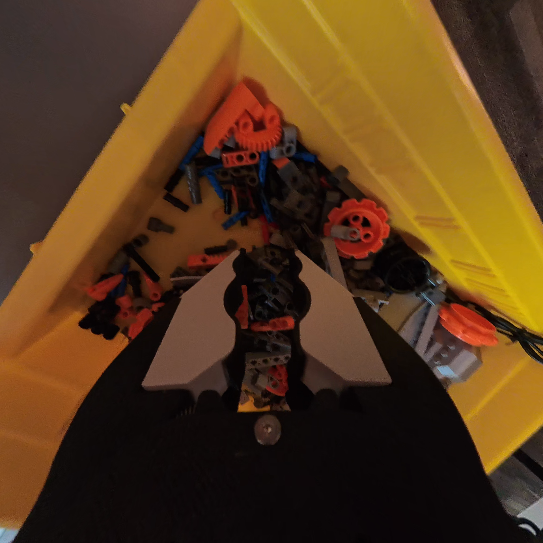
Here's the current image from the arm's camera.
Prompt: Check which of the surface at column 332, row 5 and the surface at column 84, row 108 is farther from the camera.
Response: The surface at column 84, row 108.

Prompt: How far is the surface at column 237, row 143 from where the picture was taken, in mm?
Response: 140 mm.

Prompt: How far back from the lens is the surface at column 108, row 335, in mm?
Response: 156 mm.

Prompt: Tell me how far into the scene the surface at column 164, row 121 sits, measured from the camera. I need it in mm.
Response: 99 mm.

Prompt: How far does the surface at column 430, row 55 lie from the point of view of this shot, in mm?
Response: 67 mm.

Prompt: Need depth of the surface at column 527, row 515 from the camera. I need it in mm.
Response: 2294 mm.

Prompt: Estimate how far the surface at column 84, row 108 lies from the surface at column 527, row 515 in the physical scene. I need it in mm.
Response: 4286 mm.

